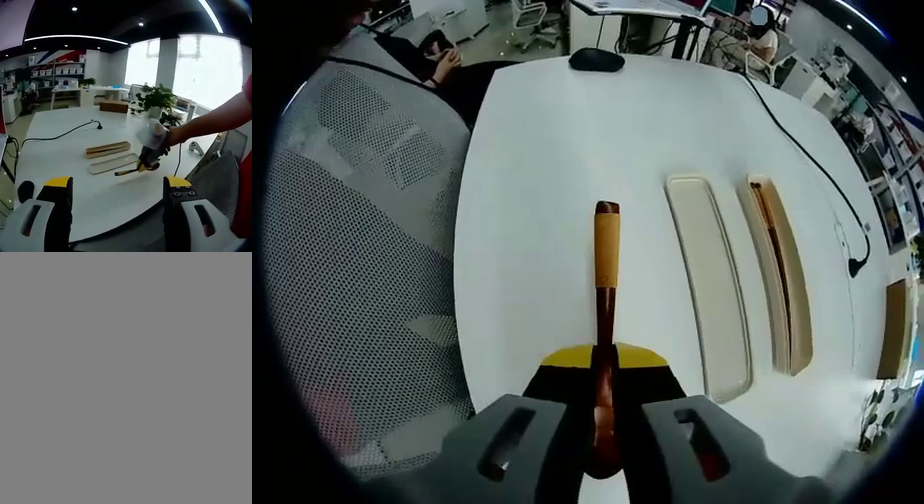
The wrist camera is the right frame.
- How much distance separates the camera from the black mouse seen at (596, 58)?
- approximately 11.2 in
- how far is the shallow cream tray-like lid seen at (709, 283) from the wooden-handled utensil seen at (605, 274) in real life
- approximately 4.6 in
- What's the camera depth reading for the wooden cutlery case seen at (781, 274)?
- approximately 7.4 in
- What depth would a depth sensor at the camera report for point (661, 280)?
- approximately 7.4 in
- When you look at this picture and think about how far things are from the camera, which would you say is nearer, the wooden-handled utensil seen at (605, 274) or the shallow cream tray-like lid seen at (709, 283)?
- the wooden-handled utensil
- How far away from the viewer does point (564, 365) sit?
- approximately 3.3 in
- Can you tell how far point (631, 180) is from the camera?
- approximately 8.7 in
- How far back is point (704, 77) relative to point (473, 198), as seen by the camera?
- approximately 4.7 in
